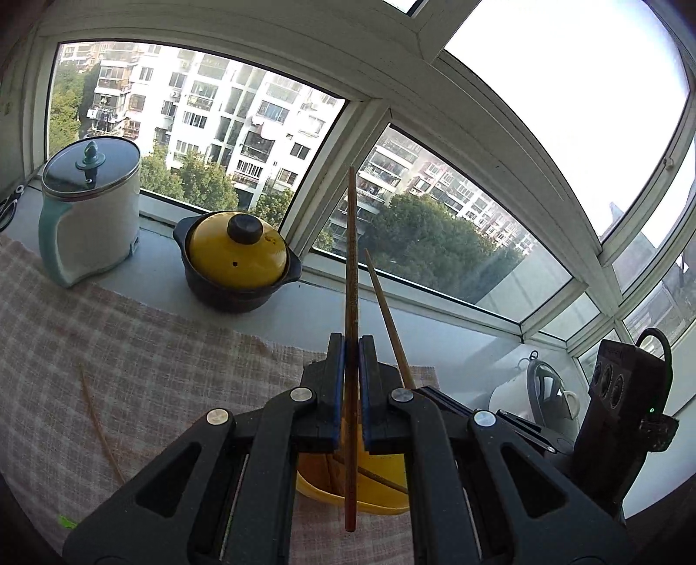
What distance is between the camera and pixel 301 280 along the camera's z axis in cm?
50.4

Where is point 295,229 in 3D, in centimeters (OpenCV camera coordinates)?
(-9.3, -7.9, 45.2)

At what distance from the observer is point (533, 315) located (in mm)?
828

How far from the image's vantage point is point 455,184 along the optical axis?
0.455m

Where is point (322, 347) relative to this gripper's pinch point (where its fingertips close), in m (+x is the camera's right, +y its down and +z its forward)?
(-0.044, 0.083, 0.294)

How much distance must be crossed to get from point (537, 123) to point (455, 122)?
24.0cm

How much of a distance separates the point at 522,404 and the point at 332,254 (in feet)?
1.597

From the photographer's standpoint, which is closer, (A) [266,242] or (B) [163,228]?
(A) [266,242]

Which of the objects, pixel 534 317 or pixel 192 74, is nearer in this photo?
pixel 192 74

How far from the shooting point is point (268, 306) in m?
0.423

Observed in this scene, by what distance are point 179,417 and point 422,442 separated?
0.307 m

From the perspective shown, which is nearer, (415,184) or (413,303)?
(415,184)

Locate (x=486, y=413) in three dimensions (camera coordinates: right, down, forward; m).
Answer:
(0.042, 0.042, 0.066)

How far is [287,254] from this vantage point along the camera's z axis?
40.9 centimetres

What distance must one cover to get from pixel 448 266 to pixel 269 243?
1.403 ft

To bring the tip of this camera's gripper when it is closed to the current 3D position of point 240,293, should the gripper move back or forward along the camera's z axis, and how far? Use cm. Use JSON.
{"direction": "forward", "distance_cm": 19.1}

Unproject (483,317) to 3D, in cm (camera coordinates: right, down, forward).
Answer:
(41.7, 13.1, 75.3)

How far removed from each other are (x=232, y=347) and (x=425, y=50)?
18.71 inches

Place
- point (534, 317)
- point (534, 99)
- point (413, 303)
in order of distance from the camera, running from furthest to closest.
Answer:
point (534, 317)
point (413, 303)
point (534, 99)

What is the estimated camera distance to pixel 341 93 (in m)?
0.310

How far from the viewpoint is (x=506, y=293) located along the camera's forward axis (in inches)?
28.47

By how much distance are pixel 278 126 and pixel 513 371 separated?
34.69 inches

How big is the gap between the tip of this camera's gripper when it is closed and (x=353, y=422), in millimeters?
39

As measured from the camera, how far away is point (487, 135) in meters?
0.318

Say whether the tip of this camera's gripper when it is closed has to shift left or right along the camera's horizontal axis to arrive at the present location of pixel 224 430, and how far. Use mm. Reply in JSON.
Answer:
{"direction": "left", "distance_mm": 35}

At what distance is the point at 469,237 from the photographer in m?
0.552

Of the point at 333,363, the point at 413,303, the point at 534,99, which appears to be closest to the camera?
the point at 333,363
